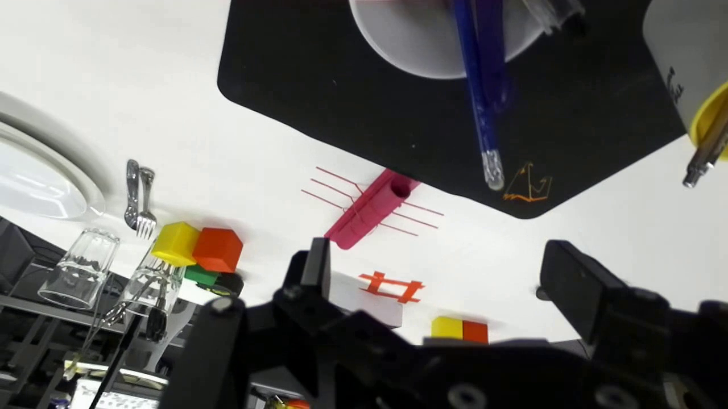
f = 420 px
> How far back from the lens is the point at (687, 116)?
Options: 70 centimetres | 21 centimetres | 39 centimetres | 12 centimetres
21 centimetres
> How far back from the lens is the blue pen at (475, 73)?
Options: 33 centimetres | 19 centimetres | 57 centimetres | 11 centimetres
19 centimetres
> How far back from the lens is the silver pen at (708, 150)?
Options: 9 centimetres | 14 centimetres | 21 centimetres | 32 centimetres
21 centimetres
> How far back from the lens is the point at (389, 148)?
Options: 163 centimetres | 41 centimetres | 82 centimetres | 21 centimetres
41 centimetres
> How far back from the lens is the point at (716, 170)?
Options: 24 centimetres | 16 centimetres | 38 centimetres | 58 centimetres
38 centimetres
> How far back from the lens is the point at (187, 209)?
Options: 40 centimetres | 59 centimetres
59 centimetres
> Which sits closer to the camera, the point at (702, 249) or the point at (396, 75), in this frame?
Options: the point at (396, 75) | the point at (702, 249)
the point at (396, 75)
